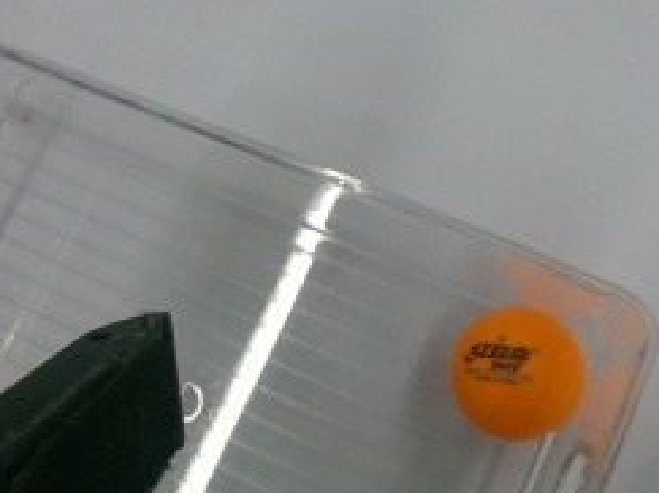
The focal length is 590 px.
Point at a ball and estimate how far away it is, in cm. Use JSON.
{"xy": [513, 372], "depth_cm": 15.8}
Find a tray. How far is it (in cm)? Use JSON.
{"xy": [329, 180], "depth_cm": 22.5}
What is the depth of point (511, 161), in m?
0.218
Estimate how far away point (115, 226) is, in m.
0.231
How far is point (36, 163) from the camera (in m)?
0.240
